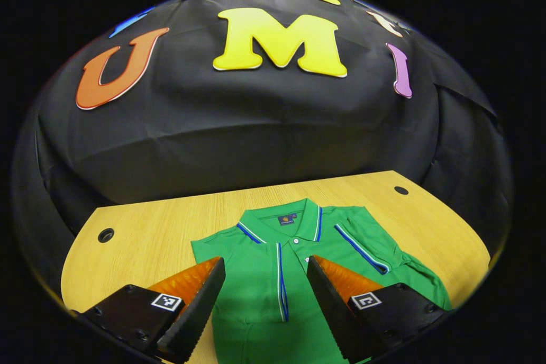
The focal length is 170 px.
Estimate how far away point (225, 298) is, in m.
0.17
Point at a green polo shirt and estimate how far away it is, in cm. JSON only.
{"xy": [275, 247], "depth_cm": 25.0}
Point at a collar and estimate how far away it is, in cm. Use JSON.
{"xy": [256, 229], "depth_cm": 28.4}
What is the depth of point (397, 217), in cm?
29.8
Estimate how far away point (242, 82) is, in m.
0.28
